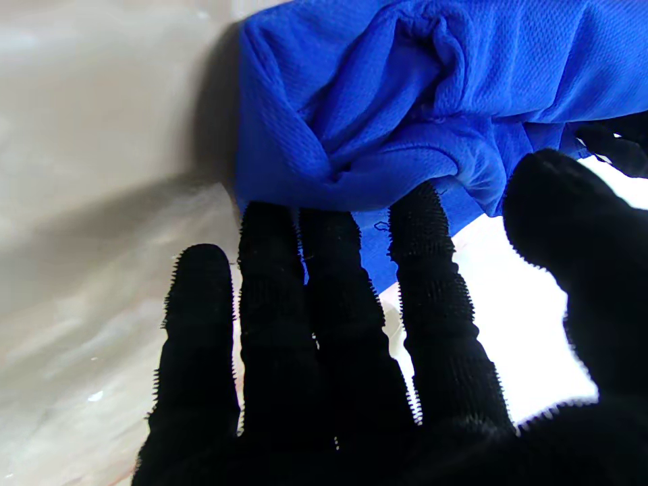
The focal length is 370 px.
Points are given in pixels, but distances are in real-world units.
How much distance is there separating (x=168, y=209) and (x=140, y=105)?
0.037m

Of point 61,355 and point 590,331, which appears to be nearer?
point 590,331

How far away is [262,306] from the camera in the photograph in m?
0.099

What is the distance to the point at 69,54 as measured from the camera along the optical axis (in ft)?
0.260

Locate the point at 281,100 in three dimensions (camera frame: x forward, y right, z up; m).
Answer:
(0.098, -0.011, 0.038)

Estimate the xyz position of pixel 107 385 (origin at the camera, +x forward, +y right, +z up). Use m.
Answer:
(0.168, -0.093, -0.062)

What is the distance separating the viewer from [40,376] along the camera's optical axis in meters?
0.136

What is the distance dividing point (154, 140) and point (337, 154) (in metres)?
0.050

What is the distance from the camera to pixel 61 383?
146 millimetres

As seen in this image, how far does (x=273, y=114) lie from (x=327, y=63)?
0.90 inches

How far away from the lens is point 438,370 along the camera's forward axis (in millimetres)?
88

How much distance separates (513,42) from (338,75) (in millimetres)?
59

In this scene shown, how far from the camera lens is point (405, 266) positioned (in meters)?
0.105

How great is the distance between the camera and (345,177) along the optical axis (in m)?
0.108

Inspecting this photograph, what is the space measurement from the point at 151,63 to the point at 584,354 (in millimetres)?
111

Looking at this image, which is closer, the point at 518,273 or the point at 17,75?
the point at 17,75

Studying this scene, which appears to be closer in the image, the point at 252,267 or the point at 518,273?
the point at 252,267

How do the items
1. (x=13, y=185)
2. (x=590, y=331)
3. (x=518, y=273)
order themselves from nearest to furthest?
(x=590, y=331) < (x=13, y=185) < (x=518, y=273)

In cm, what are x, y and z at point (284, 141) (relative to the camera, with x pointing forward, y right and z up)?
(10.3, -1.0, 2.8)

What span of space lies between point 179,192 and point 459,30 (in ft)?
0.326

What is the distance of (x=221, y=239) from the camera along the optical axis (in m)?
0.156

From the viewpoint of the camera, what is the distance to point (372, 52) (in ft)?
0.341

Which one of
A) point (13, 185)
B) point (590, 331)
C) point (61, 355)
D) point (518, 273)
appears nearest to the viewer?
point (590, 331)
